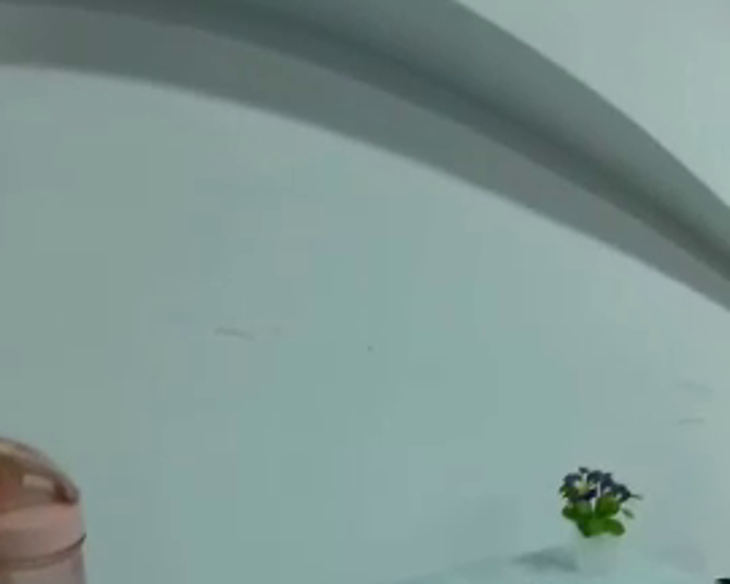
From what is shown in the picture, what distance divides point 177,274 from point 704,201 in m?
1.005

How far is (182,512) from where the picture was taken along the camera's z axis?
18.13 inches

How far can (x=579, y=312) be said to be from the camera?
2.296ft

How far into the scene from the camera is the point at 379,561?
1.696 ft

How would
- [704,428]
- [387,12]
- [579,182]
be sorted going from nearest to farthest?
1. [387,12]
2. [579,182]
3. [704,428]

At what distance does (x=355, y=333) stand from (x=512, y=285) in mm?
281

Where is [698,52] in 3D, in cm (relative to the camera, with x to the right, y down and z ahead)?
(71.2, -62.0, 70.6)

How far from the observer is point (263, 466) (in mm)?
499

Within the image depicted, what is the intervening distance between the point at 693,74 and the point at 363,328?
89.4 cm

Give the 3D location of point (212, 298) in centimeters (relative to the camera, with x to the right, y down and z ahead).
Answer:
(-18.5, 0.5, 51.7)

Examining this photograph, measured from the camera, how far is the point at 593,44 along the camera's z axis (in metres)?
0.564

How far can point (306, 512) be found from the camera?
50.1 centimetres

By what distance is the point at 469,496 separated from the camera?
1.888ft

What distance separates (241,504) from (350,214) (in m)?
0.400

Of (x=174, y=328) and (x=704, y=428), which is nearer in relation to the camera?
(x=174, y=328)

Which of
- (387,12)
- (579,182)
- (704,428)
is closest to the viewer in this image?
(387,12)

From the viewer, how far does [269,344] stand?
52.8 centimetres

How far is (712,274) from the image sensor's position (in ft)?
2.957

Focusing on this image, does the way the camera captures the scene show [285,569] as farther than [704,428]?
No

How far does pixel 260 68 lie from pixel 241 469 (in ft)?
1.709

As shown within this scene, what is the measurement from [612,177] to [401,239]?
0.519 m

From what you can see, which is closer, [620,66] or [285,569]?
[285,569]

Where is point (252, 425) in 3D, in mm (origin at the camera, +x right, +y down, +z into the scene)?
(-144, 159, 505)
